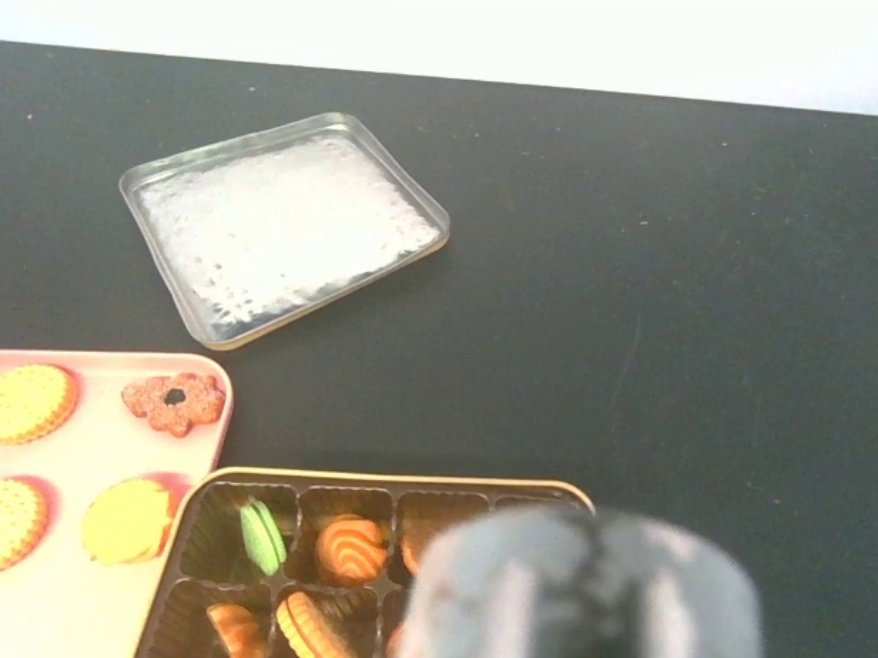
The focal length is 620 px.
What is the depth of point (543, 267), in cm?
43.4
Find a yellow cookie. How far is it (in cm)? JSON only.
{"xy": [26, 402], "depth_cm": 33.2}
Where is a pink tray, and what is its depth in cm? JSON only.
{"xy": [37, 623], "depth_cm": 27.7}
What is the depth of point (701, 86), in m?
0.59
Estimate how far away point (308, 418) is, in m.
0.35
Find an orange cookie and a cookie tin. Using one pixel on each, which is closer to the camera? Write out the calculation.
Orange cookie: at (352, 554), depth ≈ 27.2 cm
Cookie tin: at (281, 214), depth ≈ 44.1 cm
Comparison: 27.2 < 44.1
Closer to the camera: orange cookie
